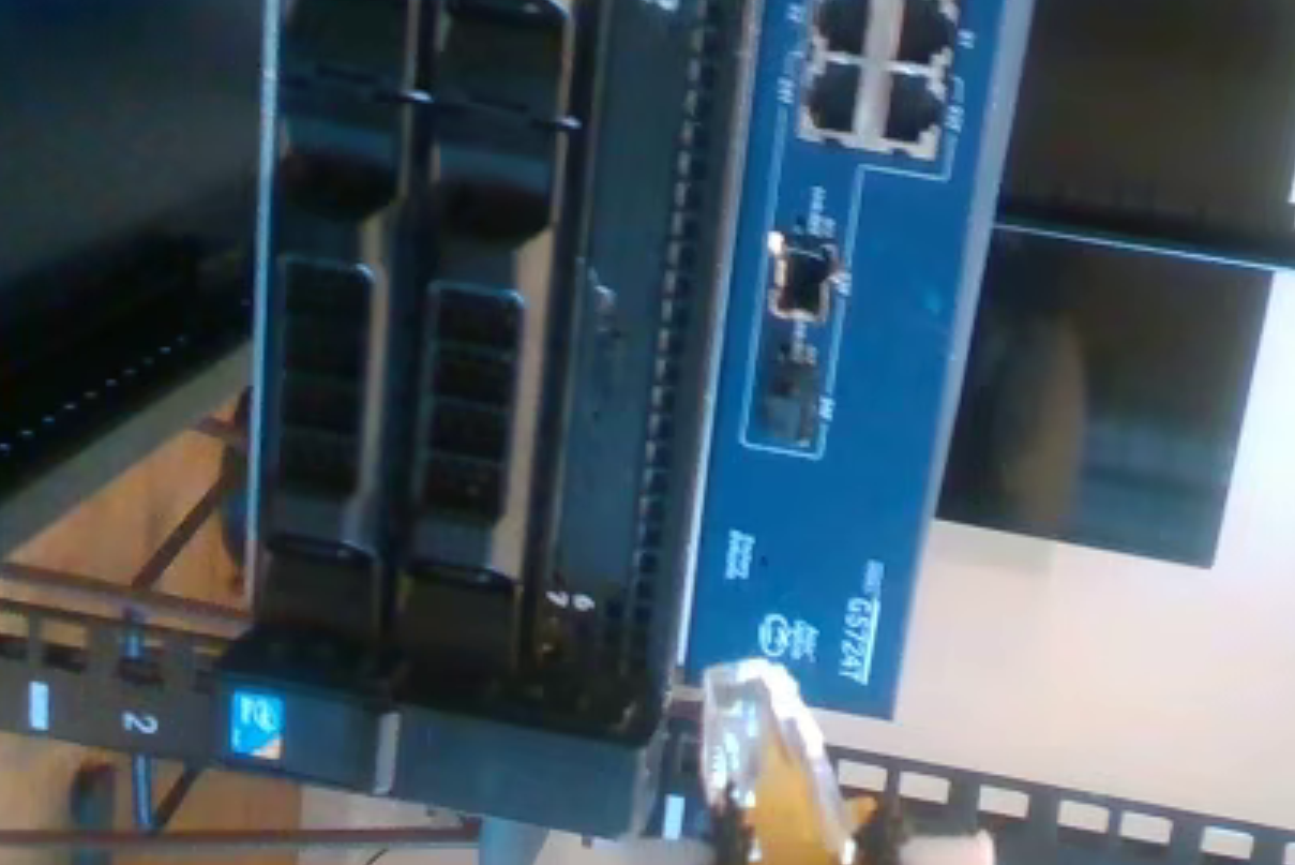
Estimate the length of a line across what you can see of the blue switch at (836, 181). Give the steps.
Real size ≈ 4.8 cm
Opposite edges: (743, 165), (993, 208)
Size in pixels = √((993 − 743)² + (208 − 165)²) = 254 px
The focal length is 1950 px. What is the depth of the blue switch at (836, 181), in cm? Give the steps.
Depth = focal length × real size ÷ size in pixels = 1950 × 4.8 ÷ 254 = 36.9 cm
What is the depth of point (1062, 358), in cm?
285.0
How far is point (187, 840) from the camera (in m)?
2.153
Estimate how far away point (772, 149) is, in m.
0.360
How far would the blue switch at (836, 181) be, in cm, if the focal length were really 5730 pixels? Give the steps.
Depth = focal length × real size ÷ size in pixels = 5730 × 4.8 ÷ 254 = 108.3 cm
